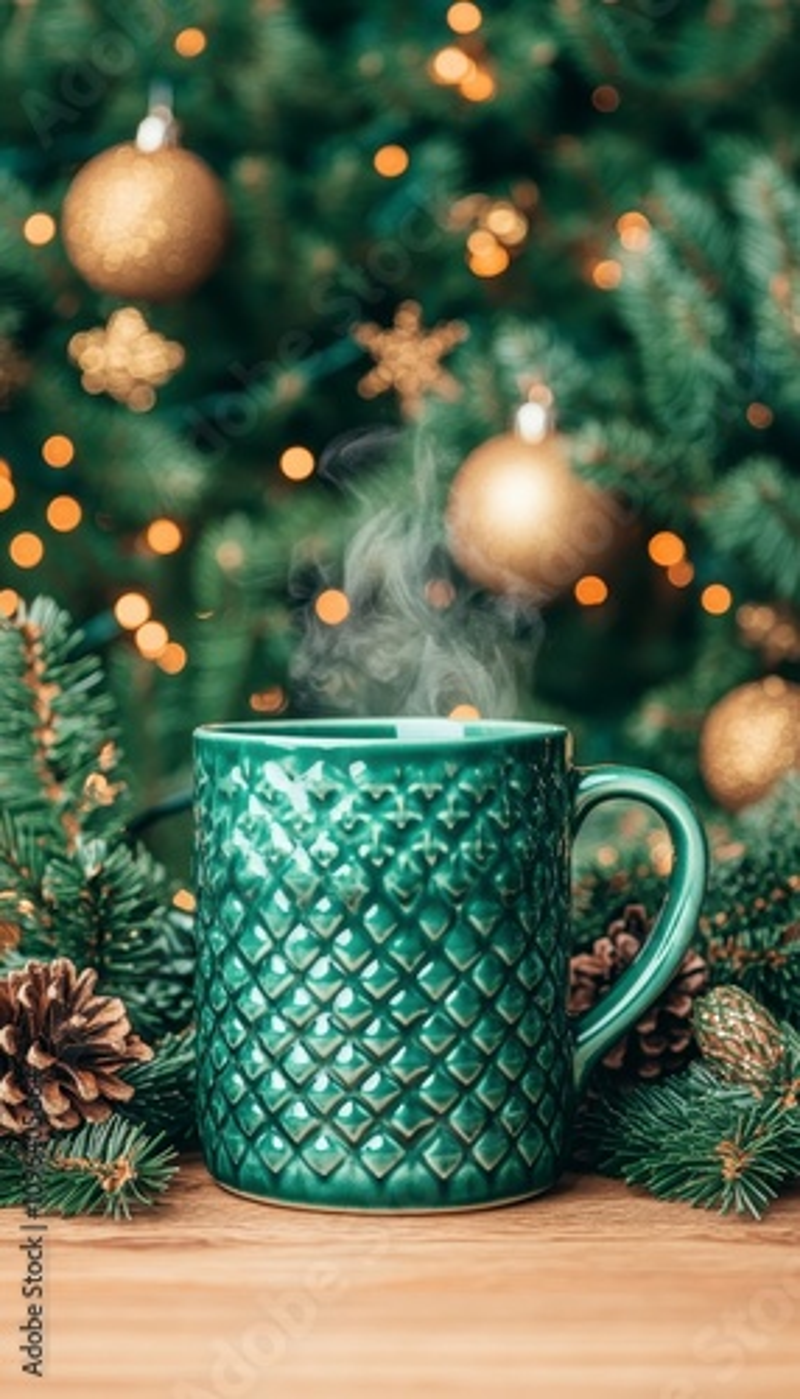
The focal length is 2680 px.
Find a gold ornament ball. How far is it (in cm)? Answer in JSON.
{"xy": [527, 519], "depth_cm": 93.7}
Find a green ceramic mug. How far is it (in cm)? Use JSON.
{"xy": [404, 955], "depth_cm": 58.4}
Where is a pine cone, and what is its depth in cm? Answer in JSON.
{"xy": [658, 1019], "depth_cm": 64.0}
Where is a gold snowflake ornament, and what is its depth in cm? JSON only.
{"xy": [127, 359], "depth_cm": 99.9}
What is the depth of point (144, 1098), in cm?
61.9
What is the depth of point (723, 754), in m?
0.943
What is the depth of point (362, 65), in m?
1.004
